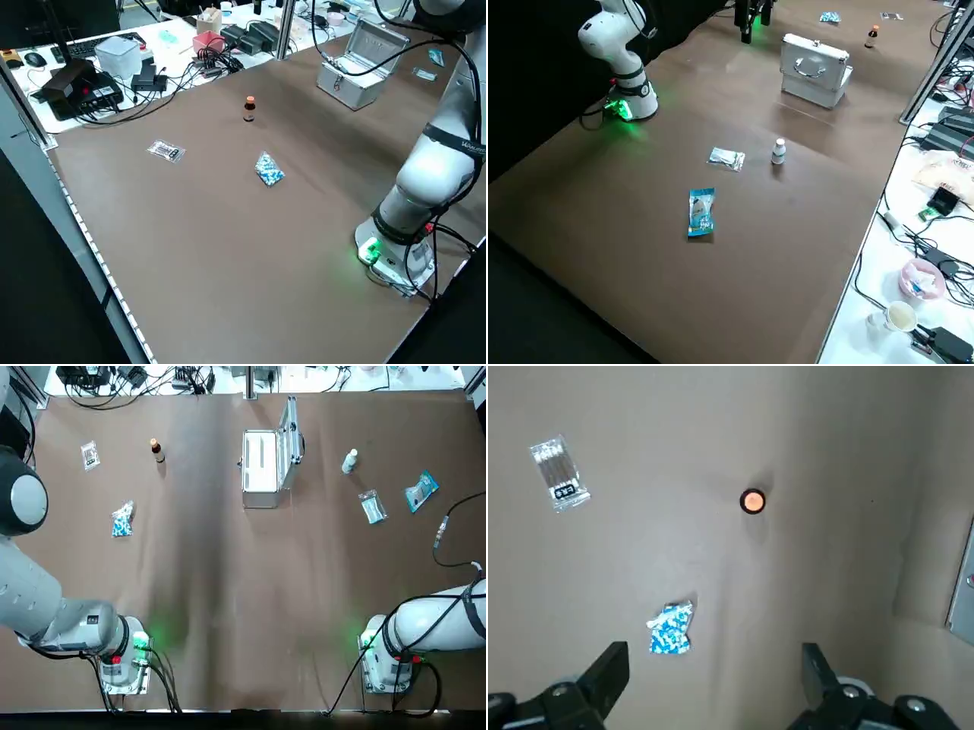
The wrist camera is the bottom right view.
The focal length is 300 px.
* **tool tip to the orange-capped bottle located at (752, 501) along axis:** 13 in.
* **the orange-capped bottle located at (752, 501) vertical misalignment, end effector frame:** Up: 4 in.
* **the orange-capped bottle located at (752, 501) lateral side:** Right.
